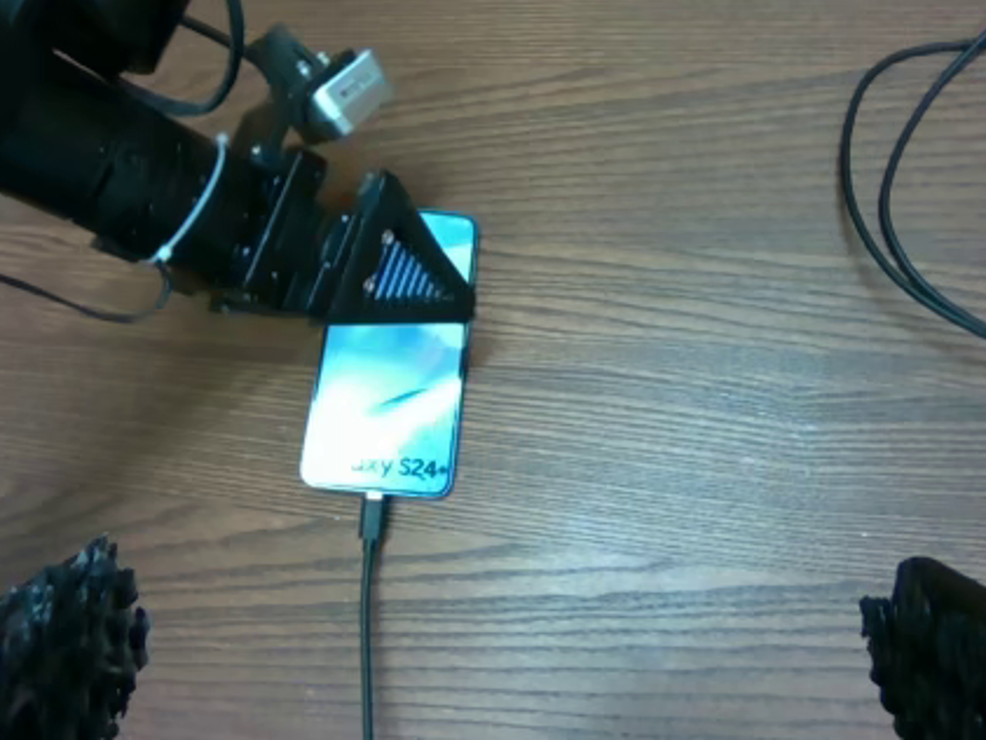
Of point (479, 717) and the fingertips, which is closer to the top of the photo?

the fingertips

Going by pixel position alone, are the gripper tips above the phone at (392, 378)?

no

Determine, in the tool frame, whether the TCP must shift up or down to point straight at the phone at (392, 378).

down

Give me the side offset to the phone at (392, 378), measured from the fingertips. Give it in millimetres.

72 mm left

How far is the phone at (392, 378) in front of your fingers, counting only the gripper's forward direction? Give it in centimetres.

around 28.4 cm

